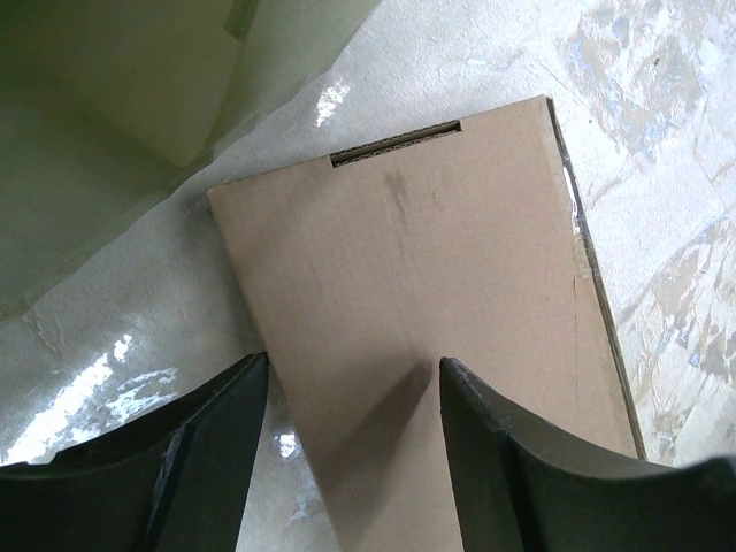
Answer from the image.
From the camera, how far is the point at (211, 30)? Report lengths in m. Around 0.163 m.
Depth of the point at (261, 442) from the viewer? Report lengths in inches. Roughly 6.8 in.
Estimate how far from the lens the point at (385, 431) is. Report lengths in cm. It's about 15.6 cm away.
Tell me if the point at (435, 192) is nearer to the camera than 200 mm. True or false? True
